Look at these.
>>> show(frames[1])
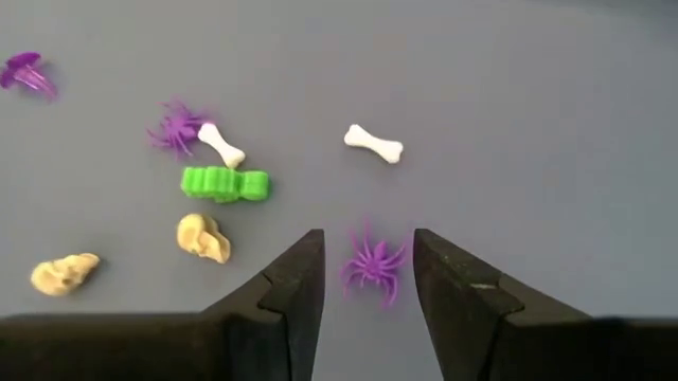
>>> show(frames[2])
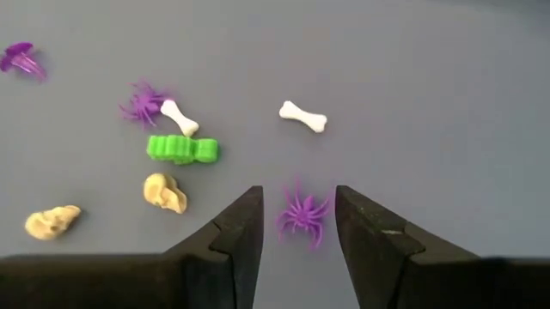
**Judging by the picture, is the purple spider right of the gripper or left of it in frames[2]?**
left

